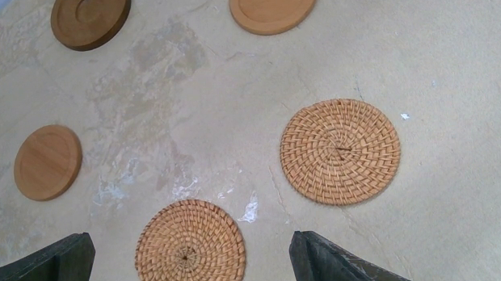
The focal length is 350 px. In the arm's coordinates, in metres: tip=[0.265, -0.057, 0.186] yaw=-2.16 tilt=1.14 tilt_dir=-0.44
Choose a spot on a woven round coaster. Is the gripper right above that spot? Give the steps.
Woven round coaster: at (190, 257)
Where the gripper would land: (261, 261)
Error right in the image ≈ -0.065 m
Error up in the image ≈ 0.004 m
Image right, in the arm's axes = (cos(yaw), sin(yaw)) = (cos(-2.16), sin(-2.16)) = (-0.556, -0.831)
Image up, in the arm's axes = (-sin(yaw), cos(yaw)) = (0.831, -0.556)
Move = error right · image right + error up · image up = -0.065 · (-0.556, -0.831) + 0.004 · (0.831, -0.556) = (0.039, 0.052) m
Goal = tip + move = (0.265, -0.057) + (0.039, 0.052) = (0.304, -0.005) m
Length of the move = √(0.039² + 0.052²) = 0.065 m
Lined up (within 0.02 m)? 0.065 ≥ 0.02, so no
